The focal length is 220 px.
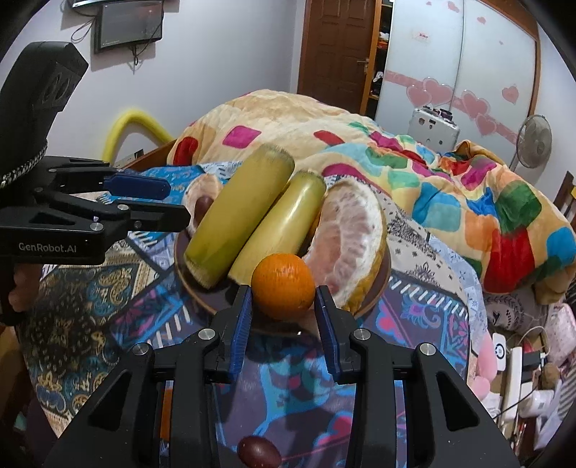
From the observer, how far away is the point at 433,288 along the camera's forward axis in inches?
6.99

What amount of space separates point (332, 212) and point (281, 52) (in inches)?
101.26

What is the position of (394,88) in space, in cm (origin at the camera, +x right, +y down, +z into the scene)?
(93.3, -124.0, 134.1)

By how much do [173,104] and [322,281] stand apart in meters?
1.515

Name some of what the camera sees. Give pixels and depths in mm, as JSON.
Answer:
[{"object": "small orange", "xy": [282, 284], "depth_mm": 107}]

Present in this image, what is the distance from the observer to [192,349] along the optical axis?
0.066 meters

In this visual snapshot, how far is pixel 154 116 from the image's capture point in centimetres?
104.3

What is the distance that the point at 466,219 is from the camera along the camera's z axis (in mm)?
351

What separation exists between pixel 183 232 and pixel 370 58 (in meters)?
1.968

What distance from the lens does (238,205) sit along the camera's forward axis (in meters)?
0.149

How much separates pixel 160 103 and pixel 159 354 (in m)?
1.477

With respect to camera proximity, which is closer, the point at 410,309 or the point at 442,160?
the point at 410,309

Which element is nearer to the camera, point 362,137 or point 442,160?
point 362,137

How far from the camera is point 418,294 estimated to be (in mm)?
176

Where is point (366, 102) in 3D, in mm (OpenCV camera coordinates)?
(719, -1151, 1516)

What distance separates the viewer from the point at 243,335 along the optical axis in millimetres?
87

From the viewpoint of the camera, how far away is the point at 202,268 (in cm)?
14.2

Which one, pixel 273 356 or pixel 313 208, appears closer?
pixel 273 356
